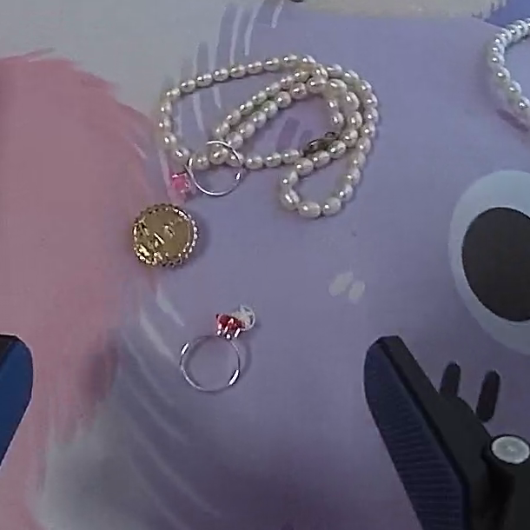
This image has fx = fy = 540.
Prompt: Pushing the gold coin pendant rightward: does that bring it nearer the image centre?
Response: Yes.

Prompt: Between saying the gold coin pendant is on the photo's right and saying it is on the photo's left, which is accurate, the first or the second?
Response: The second.

